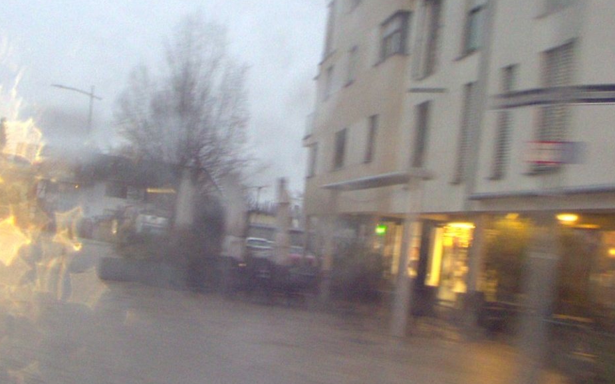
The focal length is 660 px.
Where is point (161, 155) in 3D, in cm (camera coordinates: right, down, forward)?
(-481, -115, 2127)

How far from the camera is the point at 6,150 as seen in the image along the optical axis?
240ft

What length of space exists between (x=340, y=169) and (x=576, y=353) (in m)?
19.2

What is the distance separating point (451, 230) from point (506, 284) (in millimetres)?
5477

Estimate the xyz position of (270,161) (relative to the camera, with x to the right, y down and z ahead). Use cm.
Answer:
(-130, -102, 2279)

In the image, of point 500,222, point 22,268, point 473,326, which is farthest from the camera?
point 22,268

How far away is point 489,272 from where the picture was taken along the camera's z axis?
16.4 metres

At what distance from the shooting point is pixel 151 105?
21928mm

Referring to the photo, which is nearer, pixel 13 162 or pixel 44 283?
pixel 44 283

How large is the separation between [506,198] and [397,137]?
7.30 metres

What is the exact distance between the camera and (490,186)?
15386mm

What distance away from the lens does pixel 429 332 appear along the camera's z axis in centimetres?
1352

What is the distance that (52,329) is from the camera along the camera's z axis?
771cm

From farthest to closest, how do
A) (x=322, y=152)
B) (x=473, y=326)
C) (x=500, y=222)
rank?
(x=322, y=152)
(x=500, y=222)
(x=473, y=326)

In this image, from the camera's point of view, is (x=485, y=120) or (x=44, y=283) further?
(x=485, y=120)

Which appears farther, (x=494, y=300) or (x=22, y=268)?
(x=22, y=268)

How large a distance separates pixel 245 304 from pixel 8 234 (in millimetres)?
36965

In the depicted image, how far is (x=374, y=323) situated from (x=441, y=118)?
269 inches

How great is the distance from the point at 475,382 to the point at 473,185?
28.5 ft

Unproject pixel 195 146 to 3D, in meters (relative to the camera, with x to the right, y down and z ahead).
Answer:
(-3.94, -1.53, 22.93)

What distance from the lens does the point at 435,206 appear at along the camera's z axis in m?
18.1

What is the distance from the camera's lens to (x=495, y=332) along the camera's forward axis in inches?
613

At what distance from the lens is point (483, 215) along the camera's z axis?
1603 cm
